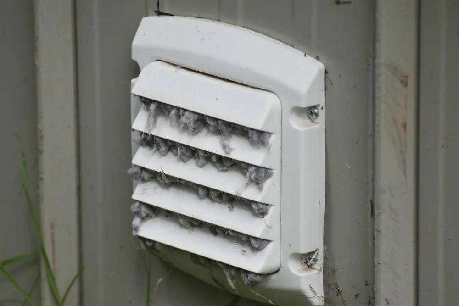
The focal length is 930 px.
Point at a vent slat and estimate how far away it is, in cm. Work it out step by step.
Position in the image: (209, 96)
Edge pixels: (139, 75), (279, 115)
Size in pixels = sqrt((279 - 139)^2 + (115 - 75)^2) = 146 px
Real size ≈ 12.4 cm
Distance from the camera = focal length * real size / size in pixels = 930 * 12.4 / 146 = 79.0 cm
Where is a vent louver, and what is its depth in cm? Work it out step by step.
Position in the image: (209, 167)
Edge pixels: (166, 63), (247, 270)
Size in pixels = sqrt((247 - 166)^2 + (270 - 63)^2) = 222 px
Real size ≈ 19.1 cm
Distance from the camera = focal length * real size / size in pixels = 930 * 19.1 / 222 = 80.0 cm
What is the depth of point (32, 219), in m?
0.946
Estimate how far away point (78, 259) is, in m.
0.927
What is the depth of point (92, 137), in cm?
90.8
